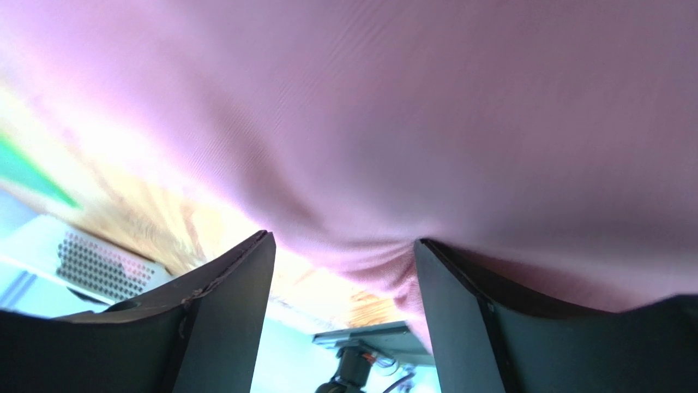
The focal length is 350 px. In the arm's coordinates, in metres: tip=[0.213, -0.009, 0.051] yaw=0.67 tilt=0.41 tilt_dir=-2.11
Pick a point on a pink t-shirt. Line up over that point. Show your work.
Pink t-shirt: at (426, 107)
Going straight down, the gripper lands at: (351, 216)
Gap right in the image ≈ 0.019 m
Gap up in the image ≈ 0.060 m
Image right, in the arm's axes = (cos(yaw), sin(yaw)) = (cos(0.67), sin(0.67)) = (0.784, 0.621)
Image up, in the arm's axes = (-sin(yaw), cos(yaw)) = (-0.621, 0.784)
Move = gap right × image right + gap up × image up = 0.019 × (0.784, 0.621) + 0.060 × (-0.621, 0.784) = (-0.022, 0.059) m
Target = tip + move = (0.213, -0.009) + (-0.022, 0.059) = (0.191, 0.050) m
Distance to move = √((-0.022)² + 0.059²) = 0.063 m
Lined up to begin with (within 0.02 m)? 0.063 ≥ 0.02, so no
